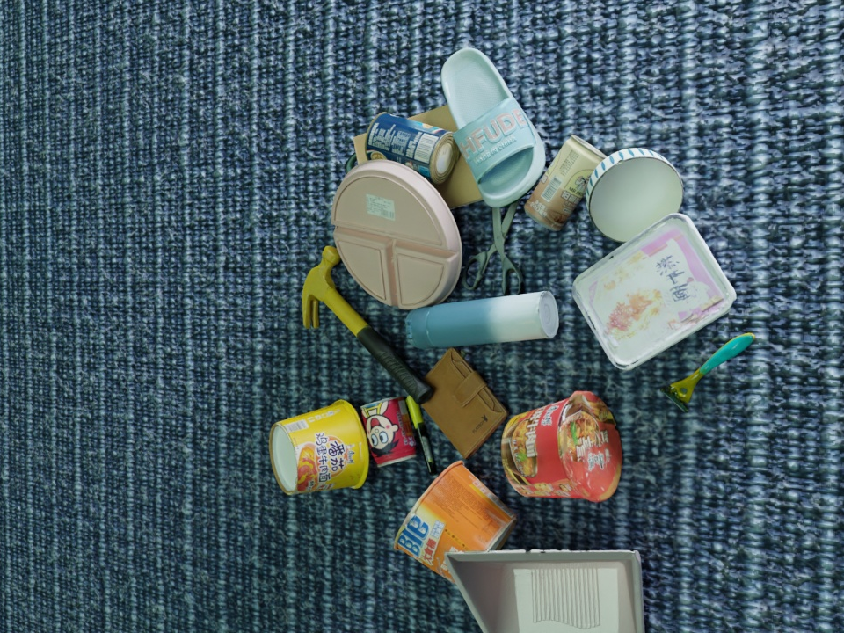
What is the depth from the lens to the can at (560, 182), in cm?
105.1
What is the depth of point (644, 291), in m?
0.96
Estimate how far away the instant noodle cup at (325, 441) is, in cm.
120.8
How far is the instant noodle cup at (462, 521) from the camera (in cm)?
109.8
